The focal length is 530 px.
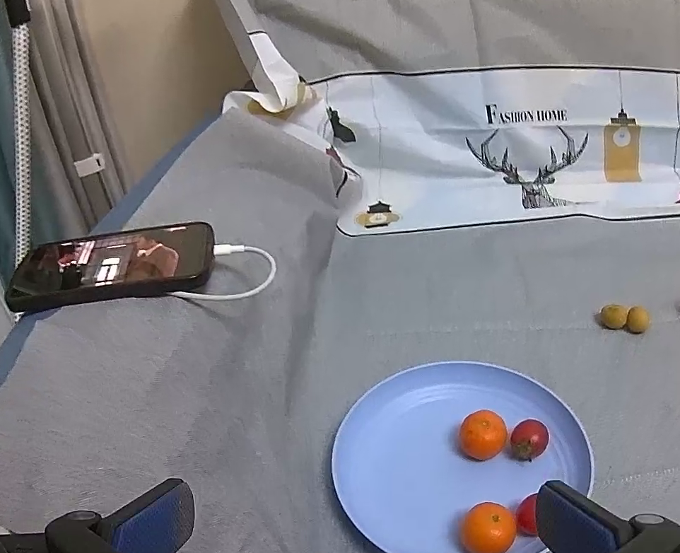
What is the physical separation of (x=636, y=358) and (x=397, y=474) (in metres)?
0.27

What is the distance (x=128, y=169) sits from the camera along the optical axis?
1.08 metres

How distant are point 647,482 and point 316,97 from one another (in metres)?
0.59

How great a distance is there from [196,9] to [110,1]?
193 millimetres

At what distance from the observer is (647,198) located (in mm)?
688

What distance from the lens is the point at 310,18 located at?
701mm

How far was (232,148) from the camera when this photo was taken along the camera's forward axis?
1.705ft

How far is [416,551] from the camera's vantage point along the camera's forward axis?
1.056 feet

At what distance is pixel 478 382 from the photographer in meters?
0.44

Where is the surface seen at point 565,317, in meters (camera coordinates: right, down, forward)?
(0.236, 0.038, 0.518)

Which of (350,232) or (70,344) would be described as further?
(350,232)

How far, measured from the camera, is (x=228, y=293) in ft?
1.25

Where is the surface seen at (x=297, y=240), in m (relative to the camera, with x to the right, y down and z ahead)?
(-0.041, -0.035, 0.510)

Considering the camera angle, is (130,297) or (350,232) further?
(350,232)

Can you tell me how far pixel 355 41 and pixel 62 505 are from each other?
2.234 feet

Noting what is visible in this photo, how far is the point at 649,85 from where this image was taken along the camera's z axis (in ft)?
2.19

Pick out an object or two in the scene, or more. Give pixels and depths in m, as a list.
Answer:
- phone (112, 265): 0.365 m
- light blue plate (395, 450): 0.397 m
- printed cloth (616, 160): 0.729 m

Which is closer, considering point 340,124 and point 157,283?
point 157,283
